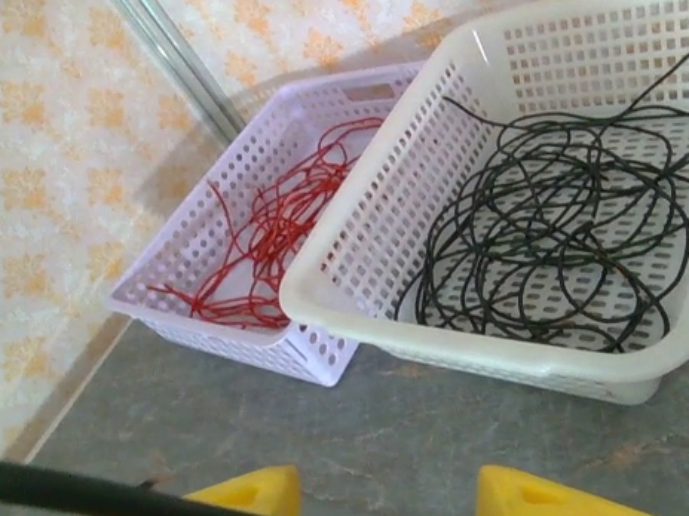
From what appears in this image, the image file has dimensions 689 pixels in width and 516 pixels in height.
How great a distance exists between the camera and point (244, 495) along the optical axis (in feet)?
0.262

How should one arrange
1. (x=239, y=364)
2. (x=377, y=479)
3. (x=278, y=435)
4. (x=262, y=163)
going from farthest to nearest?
(x=262, y=163)
(x=239, y=364)
(x=278, y=435)
(x=377, y=479)

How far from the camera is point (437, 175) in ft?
1.647

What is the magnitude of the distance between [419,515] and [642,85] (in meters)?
0.390

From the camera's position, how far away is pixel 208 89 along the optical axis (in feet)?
2.683

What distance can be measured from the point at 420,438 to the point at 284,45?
509 mm

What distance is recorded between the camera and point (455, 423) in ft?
1.266

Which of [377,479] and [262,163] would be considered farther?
[262,163]

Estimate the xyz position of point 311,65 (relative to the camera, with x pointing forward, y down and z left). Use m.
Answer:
(0.713, -0.232, 0.039)

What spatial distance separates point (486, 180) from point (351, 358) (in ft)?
0.650

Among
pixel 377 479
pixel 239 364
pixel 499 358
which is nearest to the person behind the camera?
pixel 499 358

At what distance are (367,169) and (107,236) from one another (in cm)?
42.6

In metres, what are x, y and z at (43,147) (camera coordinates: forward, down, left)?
(0.682, -0.124, 0.338)

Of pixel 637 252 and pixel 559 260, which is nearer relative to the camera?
pixel 637 252

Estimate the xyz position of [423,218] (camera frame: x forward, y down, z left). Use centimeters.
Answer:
(48.6, -3.3, -6.7)

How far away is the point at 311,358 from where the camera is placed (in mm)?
431

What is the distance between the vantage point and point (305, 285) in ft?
1.320

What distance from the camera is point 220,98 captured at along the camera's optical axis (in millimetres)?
830

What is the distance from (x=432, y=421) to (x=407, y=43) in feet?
1.344

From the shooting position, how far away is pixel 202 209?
2.083ft

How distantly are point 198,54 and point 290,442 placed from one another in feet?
1.837

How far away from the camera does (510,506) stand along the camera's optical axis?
7.3 cm

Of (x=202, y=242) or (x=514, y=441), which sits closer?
(x=514, y=441)
